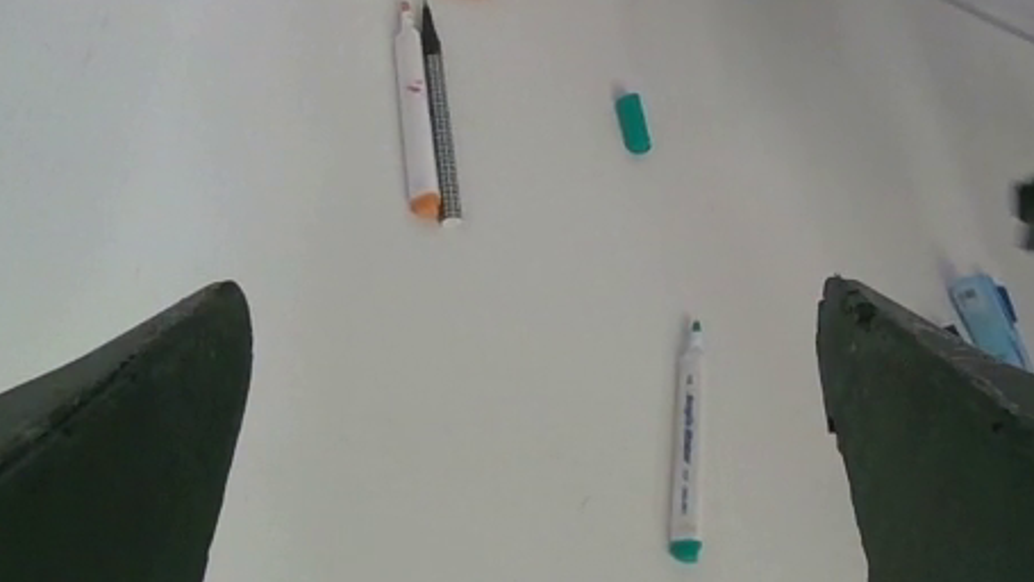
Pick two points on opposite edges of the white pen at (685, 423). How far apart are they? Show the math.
Actual size ≈ 10.3 cm
Opposite edges: (684, 562), (687, 335)
Apparent size = sqrt((687 - 684)^2 + (562 - 335)^2) = 227 px
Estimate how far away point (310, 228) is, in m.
0.383
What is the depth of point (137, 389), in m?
0.107
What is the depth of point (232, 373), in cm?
14.1
